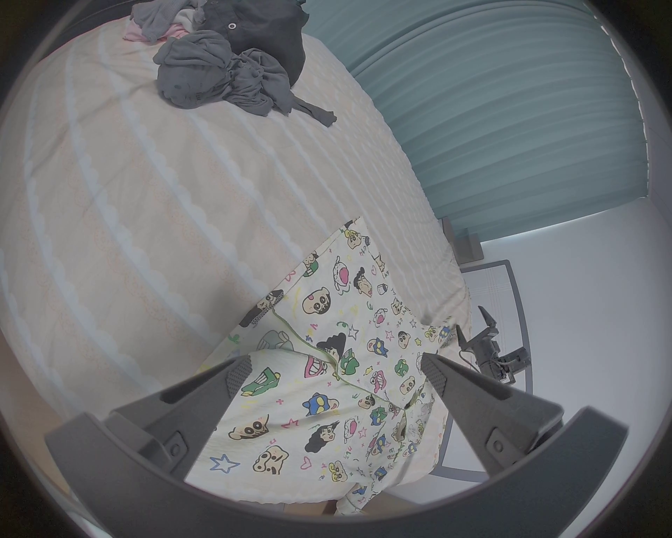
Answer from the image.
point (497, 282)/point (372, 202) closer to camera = point (372, 202)
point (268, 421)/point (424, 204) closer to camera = point (268, 421)
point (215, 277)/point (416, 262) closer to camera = point (215, 277)
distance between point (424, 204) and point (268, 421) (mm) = 1133
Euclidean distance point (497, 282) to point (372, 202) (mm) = 1303
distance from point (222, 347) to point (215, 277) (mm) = 73
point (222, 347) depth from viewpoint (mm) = 159
